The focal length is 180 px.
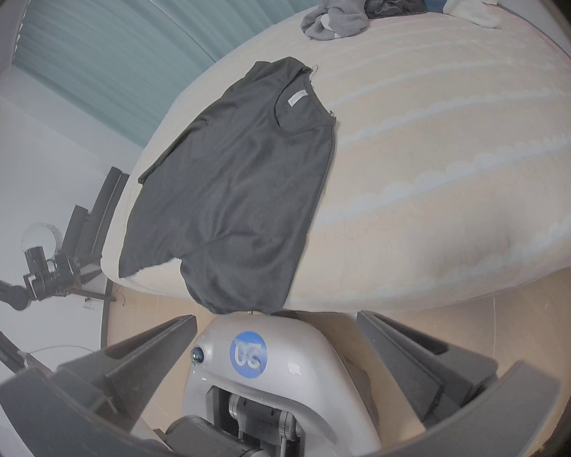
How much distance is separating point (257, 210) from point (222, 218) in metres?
0.057

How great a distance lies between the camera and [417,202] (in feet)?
0.393

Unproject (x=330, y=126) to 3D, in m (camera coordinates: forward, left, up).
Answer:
(0.181, -0.052, 0.115)

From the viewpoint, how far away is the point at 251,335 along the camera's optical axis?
0.325 meters

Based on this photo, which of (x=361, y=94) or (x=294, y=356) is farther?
(x=294, y=356)

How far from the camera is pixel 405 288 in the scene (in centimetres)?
12.0

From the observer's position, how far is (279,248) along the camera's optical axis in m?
0.162

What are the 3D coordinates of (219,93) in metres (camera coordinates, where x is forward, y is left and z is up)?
(0.440, 0.197, 0.418)

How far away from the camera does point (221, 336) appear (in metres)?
0.356

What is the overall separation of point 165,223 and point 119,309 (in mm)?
1994

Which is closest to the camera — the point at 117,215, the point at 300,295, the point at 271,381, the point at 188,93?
the point at 300,295

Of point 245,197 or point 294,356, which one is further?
point 294,356

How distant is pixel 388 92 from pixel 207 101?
54.8 centimetres

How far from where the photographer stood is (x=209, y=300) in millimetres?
203

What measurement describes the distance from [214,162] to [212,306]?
0.226 meters

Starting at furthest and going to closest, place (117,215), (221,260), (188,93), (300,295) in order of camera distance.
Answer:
(188,93)
(117,215)
(221,260)
(300,295)

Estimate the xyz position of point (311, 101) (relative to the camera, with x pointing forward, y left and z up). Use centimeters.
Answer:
(21.3, -3.8, 17.6)

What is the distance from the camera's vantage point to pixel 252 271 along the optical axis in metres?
0.172

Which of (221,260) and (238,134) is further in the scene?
(238,134)

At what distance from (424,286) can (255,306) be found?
16.2 centimetres

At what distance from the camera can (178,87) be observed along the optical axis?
4.122ft

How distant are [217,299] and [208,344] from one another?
27.4 cm

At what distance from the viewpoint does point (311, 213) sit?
159 mm
